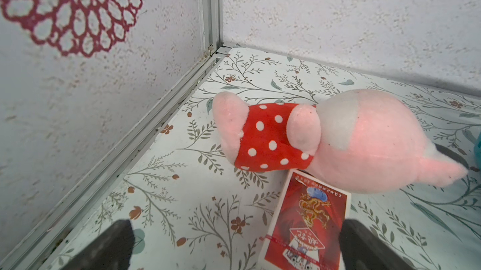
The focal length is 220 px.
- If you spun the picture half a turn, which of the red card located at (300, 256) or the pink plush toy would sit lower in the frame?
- the pink plush toy
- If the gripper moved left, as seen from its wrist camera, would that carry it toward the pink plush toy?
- no
